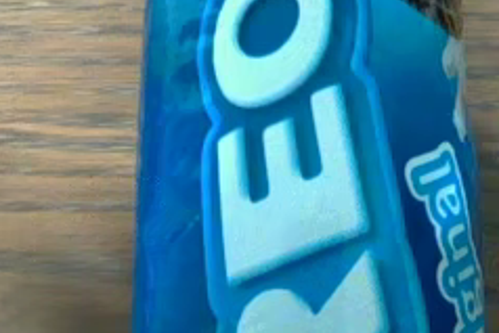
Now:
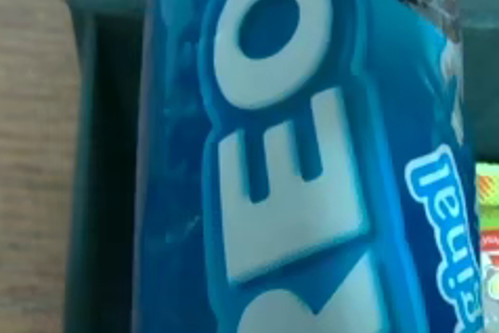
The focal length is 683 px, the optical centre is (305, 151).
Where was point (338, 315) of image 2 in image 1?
moved
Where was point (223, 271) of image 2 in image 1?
moved
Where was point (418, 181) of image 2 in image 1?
moved
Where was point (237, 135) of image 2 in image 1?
moved
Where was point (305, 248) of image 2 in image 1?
moved
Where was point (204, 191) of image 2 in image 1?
moved
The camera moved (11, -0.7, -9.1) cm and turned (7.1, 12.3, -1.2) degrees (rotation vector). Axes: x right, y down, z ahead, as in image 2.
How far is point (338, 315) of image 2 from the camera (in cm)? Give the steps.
In image 1: it moved, so can't triangulate
Estimated depth ≈ 6.4 cm
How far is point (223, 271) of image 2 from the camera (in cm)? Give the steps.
In image 1: it moved, so can't triangulate
Estimated depth ≈ 6.7 cm
